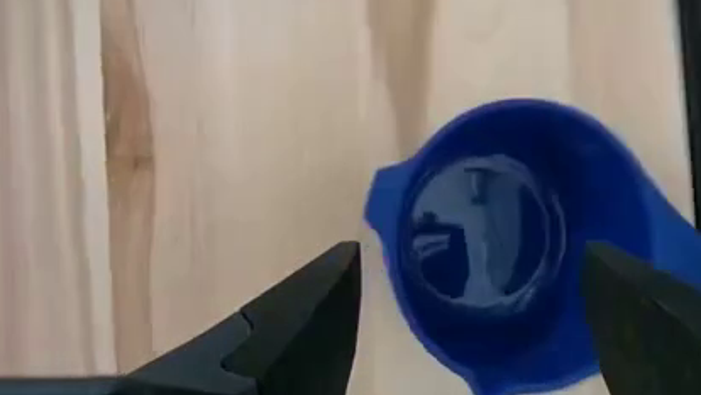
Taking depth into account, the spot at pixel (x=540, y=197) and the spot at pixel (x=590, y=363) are 6.7 cm apart.
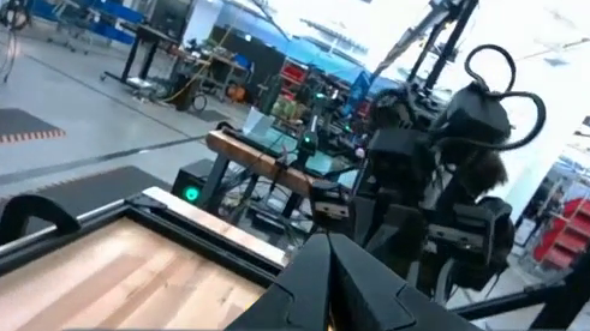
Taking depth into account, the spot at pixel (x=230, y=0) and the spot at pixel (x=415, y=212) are 581.2 cm apart.
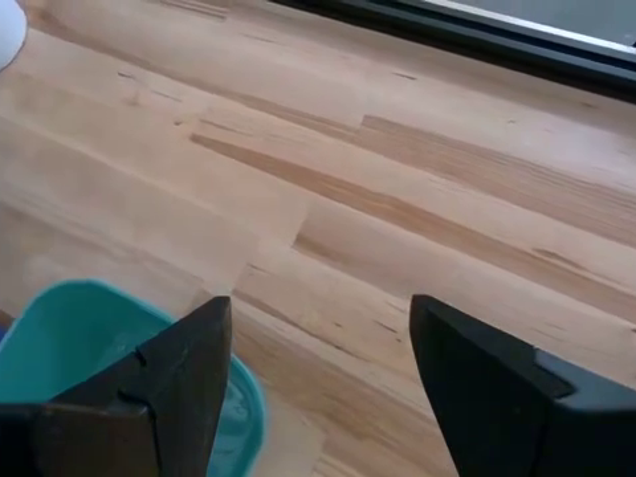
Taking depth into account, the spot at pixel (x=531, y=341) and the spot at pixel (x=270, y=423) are 16.7 cm apart.
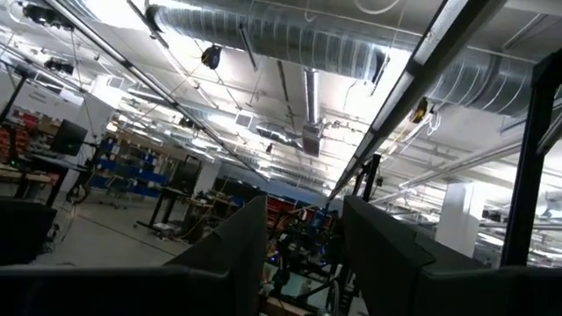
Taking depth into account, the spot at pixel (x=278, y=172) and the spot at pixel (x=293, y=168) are 32.9 cm apart.
